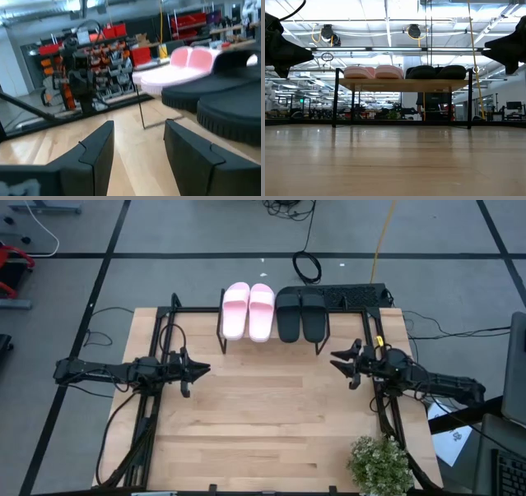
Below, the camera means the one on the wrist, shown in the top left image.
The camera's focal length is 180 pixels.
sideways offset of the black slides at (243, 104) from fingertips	right: 4in
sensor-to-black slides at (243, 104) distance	7in
